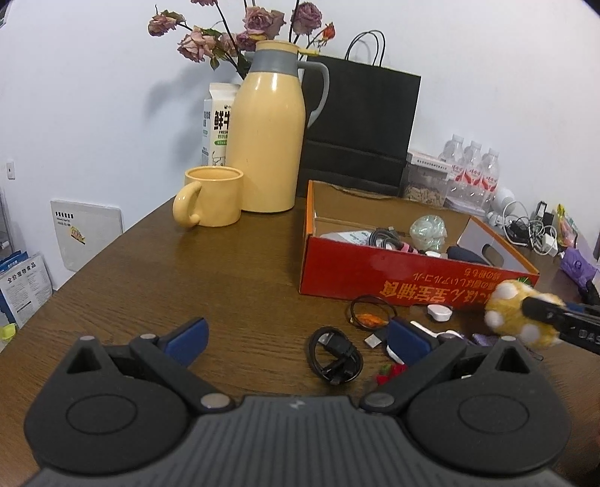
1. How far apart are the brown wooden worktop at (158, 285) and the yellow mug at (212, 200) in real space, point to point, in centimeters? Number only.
16.7
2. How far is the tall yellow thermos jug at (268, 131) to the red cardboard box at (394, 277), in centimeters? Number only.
30.9
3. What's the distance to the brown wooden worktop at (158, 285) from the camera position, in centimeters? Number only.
27.8
